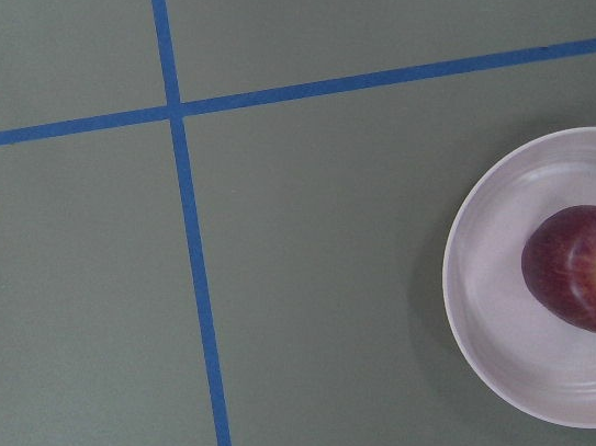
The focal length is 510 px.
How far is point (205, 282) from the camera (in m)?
0.377
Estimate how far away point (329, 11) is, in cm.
37.0
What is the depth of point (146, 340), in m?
0.379
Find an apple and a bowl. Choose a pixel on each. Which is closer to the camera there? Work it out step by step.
Apple: pixel (570, 254), depth ≈ 30.2 cm
Bowl: pixel (550, 367), depth ≈ 35.7 cm
Compare the depths: 30.2 < 35.7
Answer: apple
